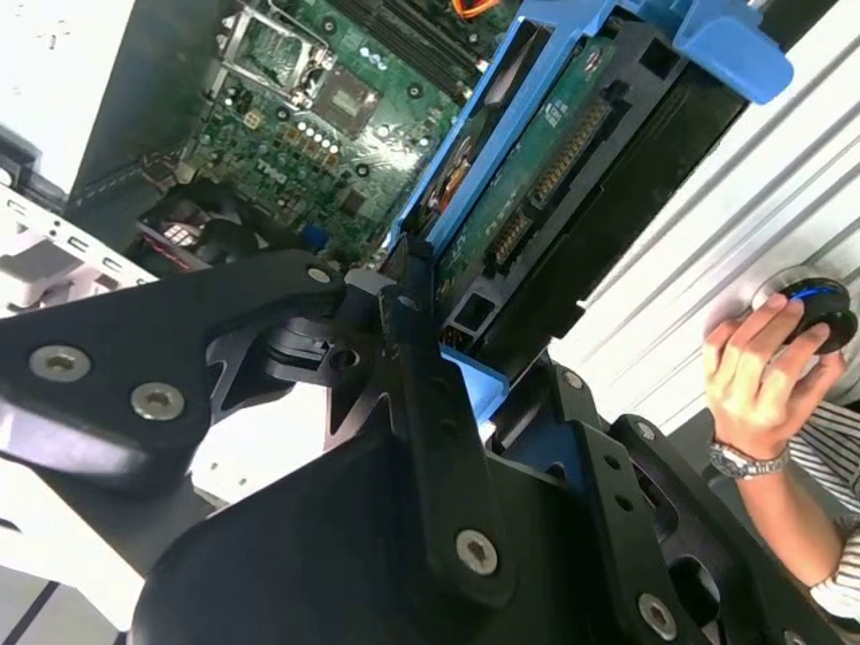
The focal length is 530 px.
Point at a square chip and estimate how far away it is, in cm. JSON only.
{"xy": [347, 101], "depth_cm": 40.7}
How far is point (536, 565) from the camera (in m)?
0.076
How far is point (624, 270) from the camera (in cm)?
47.8
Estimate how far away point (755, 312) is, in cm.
45.0
